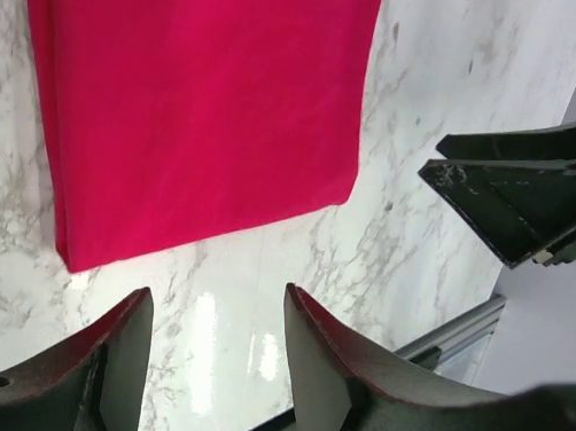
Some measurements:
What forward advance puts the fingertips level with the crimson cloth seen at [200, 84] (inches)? The forward offset of the crimson cloth seen at [200, 84] from the gripper's fingertips along the gripper's axis is 5.8 inches.
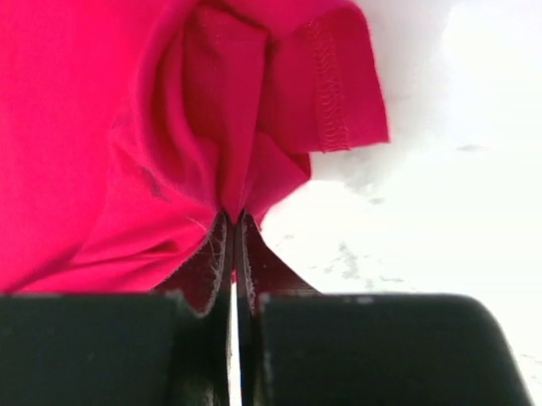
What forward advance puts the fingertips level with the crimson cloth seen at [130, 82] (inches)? The forward offset of the crimson cloth seen at [130, 82] from the gripper's fingertips along the gripper's axis is 2.0 inches.
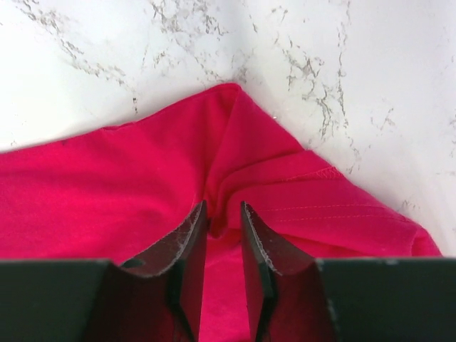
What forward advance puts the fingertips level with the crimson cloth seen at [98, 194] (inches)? The forward offset of the crimson cloth seen at [98, 194] from the gripper's fingertips along the gripper's axis is 0.9 inches.
